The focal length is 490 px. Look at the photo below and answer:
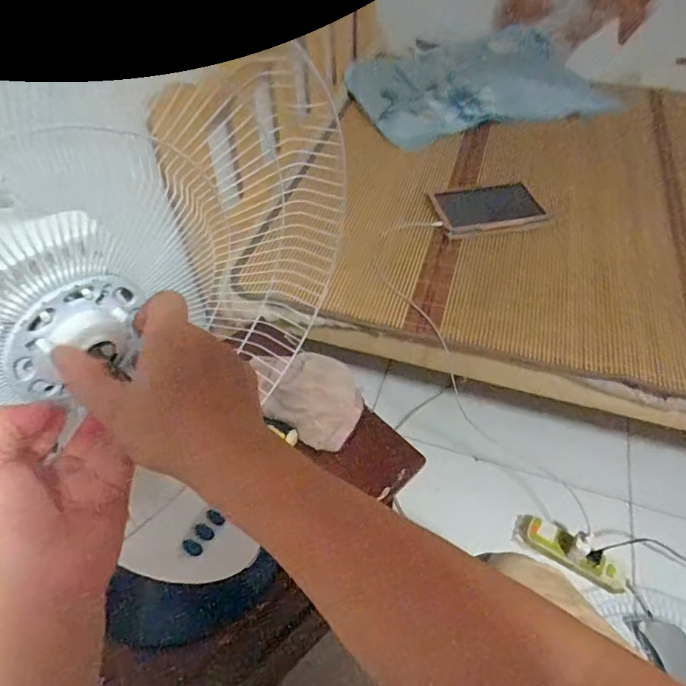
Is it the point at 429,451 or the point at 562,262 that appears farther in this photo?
the point at 429,451

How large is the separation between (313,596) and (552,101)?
60.57 inches

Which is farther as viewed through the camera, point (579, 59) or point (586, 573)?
point (579, 59)

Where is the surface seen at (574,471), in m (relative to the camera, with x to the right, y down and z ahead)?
(0.492, 0.275, 1.054)

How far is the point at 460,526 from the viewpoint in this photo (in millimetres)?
1135

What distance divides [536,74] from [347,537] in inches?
62.49

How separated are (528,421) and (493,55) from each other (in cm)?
111.7

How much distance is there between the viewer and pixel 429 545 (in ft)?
0.851

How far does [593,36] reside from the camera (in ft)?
4.568

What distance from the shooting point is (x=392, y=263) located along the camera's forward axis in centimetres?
98.6

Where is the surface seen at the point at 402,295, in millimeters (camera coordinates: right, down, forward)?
(112, -90, 933)

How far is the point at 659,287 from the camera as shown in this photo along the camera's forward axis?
0.876 m

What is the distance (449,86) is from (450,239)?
52.8cm

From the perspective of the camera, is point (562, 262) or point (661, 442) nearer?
point (562, 262)

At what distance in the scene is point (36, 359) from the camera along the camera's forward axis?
29.2 centimetres

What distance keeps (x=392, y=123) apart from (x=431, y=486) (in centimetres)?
93.4

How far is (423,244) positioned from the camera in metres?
1.008

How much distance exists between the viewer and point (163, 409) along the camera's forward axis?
0.268 meters

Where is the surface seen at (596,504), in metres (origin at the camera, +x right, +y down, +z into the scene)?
(0.541, 0.345, 1.058)

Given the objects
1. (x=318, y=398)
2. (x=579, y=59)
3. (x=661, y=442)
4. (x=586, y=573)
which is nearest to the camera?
(x=318, y=398)

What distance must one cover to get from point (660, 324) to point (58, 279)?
87.3cm

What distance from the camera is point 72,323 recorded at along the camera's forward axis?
287 mm

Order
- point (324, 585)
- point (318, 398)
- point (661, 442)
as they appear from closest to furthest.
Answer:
point (324, 585)
point (318, 398)
point (661, 442)
